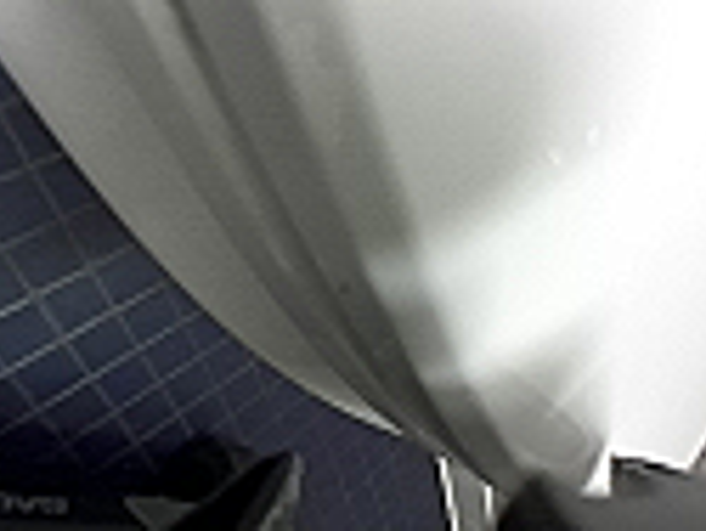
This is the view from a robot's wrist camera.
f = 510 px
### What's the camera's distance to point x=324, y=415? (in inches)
29.8 inches.

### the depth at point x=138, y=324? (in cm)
53.6 centimeters.

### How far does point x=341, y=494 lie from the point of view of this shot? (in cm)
83.5 centimeters.

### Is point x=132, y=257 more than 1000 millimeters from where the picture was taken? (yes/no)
No.

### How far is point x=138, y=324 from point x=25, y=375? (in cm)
10.8 centimeters.

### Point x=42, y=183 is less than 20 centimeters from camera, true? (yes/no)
No.

